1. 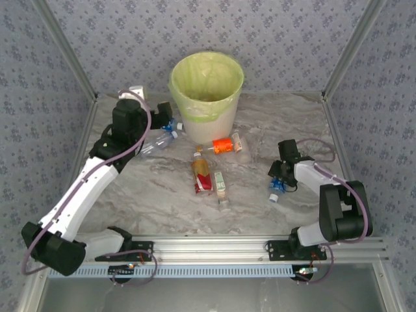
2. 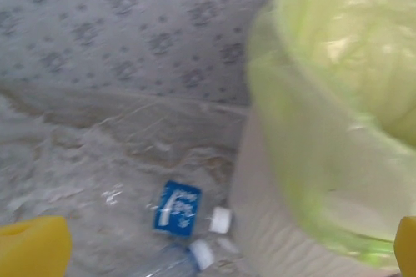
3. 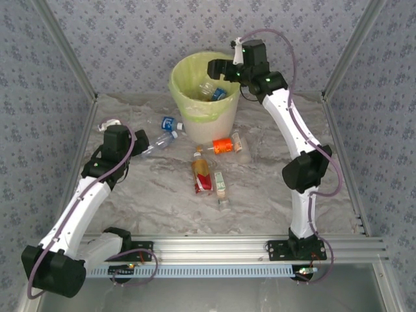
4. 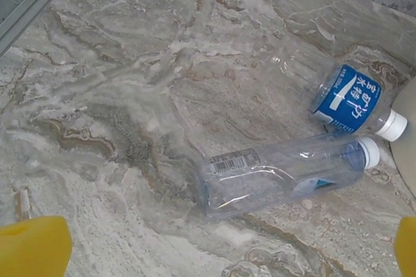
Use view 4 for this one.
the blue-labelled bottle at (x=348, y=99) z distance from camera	0.326 m
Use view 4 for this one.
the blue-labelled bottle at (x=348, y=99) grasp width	0.062 m
